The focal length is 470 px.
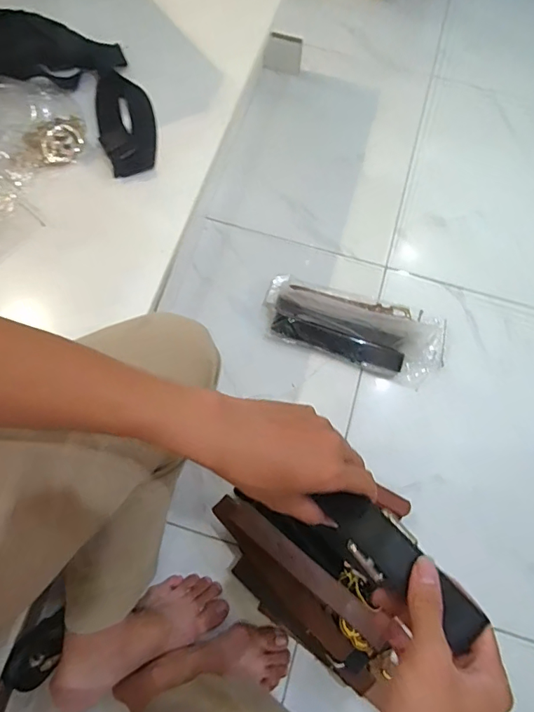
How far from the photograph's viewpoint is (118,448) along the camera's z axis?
442mm

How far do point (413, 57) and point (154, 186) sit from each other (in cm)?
95.5

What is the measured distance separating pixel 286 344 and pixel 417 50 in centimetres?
92.2

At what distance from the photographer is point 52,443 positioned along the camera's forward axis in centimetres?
40.6

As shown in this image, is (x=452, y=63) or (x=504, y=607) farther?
(x=452, y=63)

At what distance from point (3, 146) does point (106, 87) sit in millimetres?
181

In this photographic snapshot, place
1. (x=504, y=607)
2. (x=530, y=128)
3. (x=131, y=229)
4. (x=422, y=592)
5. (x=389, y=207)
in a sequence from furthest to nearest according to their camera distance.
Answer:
(x=530, y=128), (x=389, y=207), (x=504, y=607), (x=131, y=229), (x=422, y=592)

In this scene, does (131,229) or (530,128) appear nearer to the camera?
(131,229)

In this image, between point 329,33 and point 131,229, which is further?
point 329,33

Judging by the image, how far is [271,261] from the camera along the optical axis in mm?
966

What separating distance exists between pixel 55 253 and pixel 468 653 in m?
0.62

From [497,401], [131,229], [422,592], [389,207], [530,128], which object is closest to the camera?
[422,592]

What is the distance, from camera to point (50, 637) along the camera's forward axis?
0.65 meters

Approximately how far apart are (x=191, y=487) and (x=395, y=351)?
43.9cm

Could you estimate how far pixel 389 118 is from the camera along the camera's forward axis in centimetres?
116.2

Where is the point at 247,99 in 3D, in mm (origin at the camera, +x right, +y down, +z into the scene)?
(-48, -632, 1153)

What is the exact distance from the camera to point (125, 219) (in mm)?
633

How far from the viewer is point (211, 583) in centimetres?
73.0

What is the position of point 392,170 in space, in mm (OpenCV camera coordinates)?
(295, -435, 1098)

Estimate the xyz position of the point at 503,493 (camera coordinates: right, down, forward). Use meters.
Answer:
(0.415, 0.241, 0.819)

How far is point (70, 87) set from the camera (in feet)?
2.31

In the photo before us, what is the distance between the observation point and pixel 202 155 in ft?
2.17

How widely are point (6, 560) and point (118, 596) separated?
9.08 inches
